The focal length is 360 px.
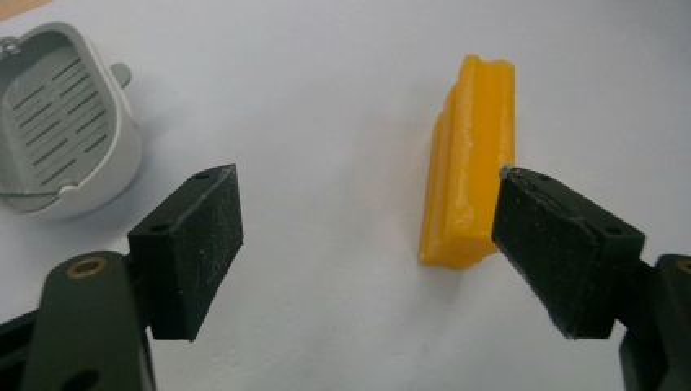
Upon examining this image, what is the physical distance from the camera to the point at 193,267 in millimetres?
78

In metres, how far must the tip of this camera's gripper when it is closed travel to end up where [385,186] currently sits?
0.133

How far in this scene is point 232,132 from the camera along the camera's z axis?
25.3cm

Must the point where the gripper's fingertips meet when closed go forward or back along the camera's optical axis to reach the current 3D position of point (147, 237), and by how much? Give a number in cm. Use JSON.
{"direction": "back", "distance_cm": 3.8}

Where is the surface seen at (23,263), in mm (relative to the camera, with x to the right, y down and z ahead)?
(-193, 40, 211)

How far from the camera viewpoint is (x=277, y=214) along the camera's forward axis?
22.8cm

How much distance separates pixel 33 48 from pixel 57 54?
1.4cm

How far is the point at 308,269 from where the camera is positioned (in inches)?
8.40

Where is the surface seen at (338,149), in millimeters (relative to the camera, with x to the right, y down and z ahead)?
(-5, -33, 250)

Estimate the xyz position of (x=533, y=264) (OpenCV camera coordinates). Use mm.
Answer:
(47, 17, 87)

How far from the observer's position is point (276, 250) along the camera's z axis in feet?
0.715

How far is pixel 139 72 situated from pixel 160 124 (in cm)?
5.6

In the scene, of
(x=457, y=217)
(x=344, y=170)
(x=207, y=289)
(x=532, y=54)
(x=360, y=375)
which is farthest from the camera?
(x=532, y=54)

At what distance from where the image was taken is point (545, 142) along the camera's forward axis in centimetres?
25.7

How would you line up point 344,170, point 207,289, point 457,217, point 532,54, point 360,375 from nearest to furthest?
point 207,289 → point 457,217 → point 360,375 → point 344,170 → point 532,54

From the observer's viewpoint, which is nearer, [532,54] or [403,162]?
[403,162]

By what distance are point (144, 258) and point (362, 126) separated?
20.5 centimetres

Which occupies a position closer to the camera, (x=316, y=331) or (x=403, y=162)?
(x=316, y=331)

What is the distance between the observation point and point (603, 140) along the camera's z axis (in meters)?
0.259

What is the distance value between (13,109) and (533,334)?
350 millimetres

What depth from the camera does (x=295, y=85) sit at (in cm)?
27.2

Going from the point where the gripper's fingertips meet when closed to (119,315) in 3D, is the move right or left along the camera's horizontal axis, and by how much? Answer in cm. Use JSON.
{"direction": "left", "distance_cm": 4.2}

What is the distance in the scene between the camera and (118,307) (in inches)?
2.37

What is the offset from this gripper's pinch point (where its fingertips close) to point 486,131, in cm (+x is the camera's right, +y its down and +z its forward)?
(6.6, -2.8, 7.0)

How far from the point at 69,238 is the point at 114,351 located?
0.706 feet

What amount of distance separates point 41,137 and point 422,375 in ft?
0.872

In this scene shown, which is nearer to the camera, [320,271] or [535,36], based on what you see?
[320,271]
